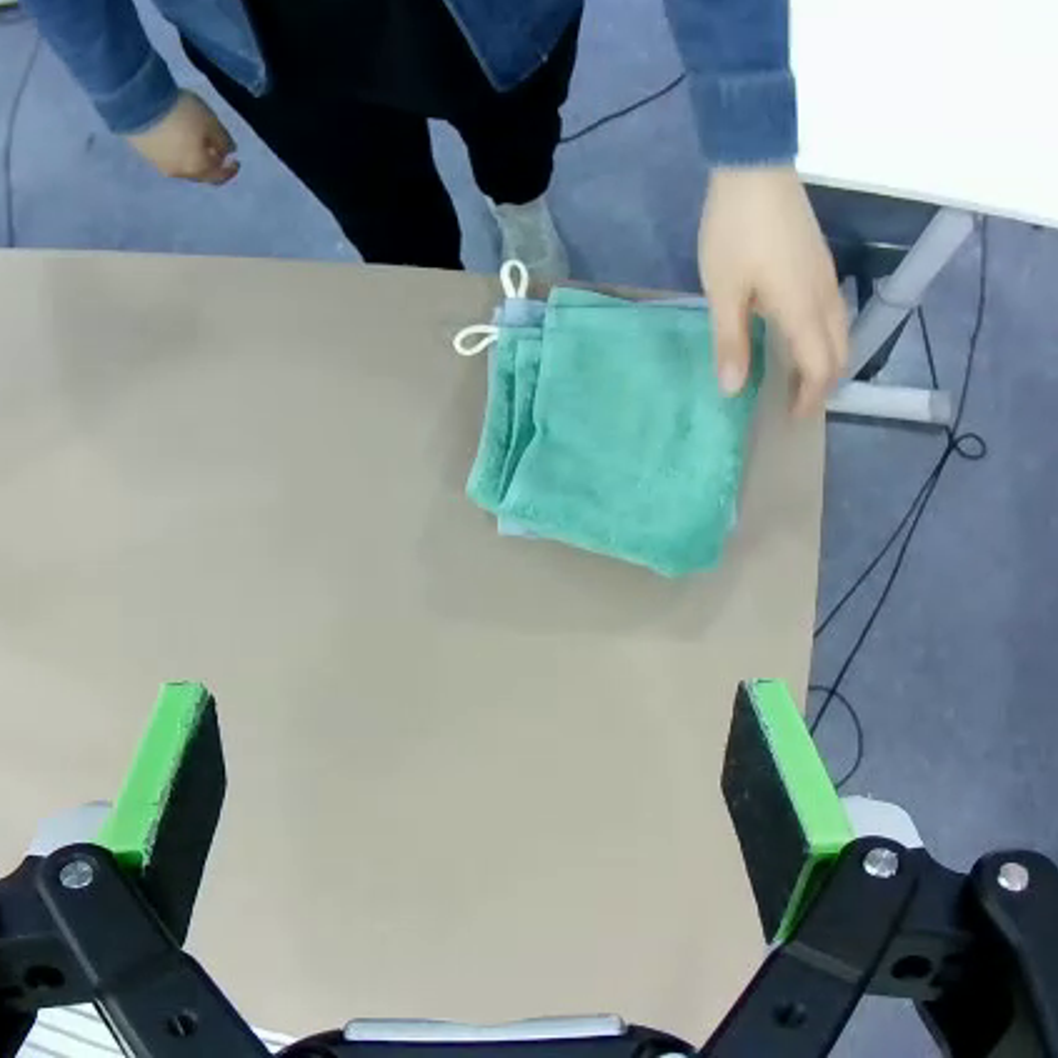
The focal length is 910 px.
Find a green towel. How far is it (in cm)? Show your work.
Pixel: (626, 446)
Edge pixels: (486, 404), (748, 447)
Size in the image = √((748 - 486)² + (447 - 404)²) = 266 px
True size ≈ 18.5 cm
Distance = focal length × true size / size in the image = 910 × 18.5 / 266 = 63.3 cm
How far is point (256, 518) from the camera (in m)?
0.673
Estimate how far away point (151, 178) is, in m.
1.814
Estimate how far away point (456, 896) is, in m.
0.594
